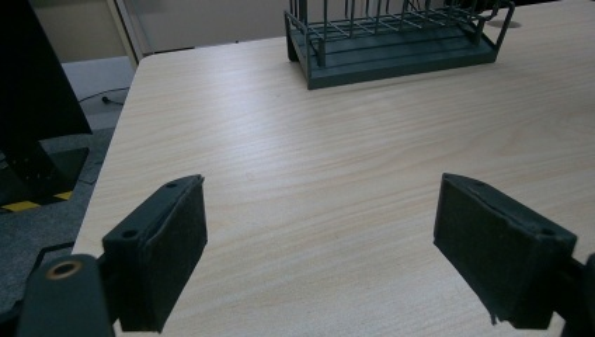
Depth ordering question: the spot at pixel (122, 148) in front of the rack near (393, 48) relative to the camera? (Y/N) Y.
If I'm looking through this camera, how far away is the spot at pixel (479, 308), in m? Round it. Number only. 0.14
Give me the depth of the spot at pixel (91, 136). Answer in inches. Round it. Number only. 60
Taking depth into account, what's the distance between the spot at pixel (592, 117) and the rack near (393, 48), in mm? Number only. 191
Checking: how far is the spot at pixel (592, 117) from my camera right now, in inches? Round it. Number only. 10
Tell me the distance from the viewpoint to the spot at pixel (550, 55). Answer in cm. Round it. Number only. 37
